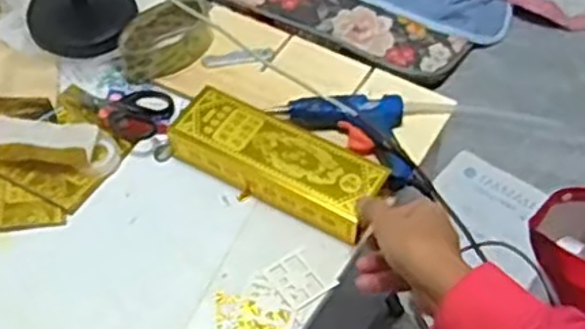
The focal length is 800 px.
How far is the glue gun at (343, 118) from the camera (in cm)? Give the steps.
Endpoints: (291, 100), (430, 193)
Real span ≈ 15.5 cm
Span in pixels = √((430 − 291)² + (193 − 100)²) = 167 px
Depth = focal length × real span / span in pixels = 800 × 15.5 / 167 = 74.3 cm
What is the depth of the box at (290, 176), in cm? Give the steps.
Endpoints: (172, 123), (359, 215)
Real span ≈ 18.5 cm
Span in pixels = √((359 − 172)² + (215 − 123)²) = 208 px
Depth = focal length × real span / span in pixels = 800 × 18.5 / 208 = 71.2 cm
